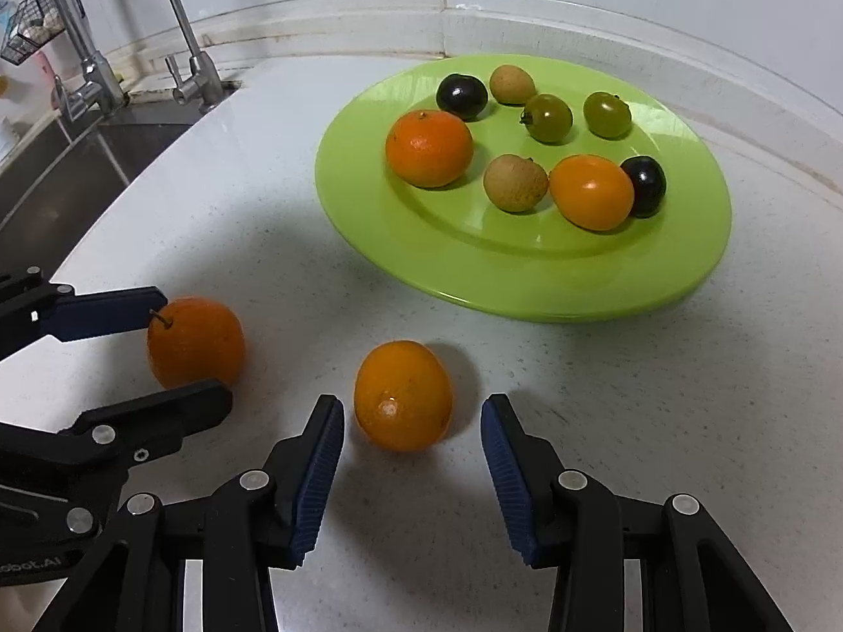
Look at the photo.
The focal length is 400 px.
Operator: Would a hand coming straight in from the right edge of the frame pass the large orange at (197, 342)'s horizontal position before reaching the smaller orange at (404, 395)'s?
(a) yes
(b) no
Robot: b
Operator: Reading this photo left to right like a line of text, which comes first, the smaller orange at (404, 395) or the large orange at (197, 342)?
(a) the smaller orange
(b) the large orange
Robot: b
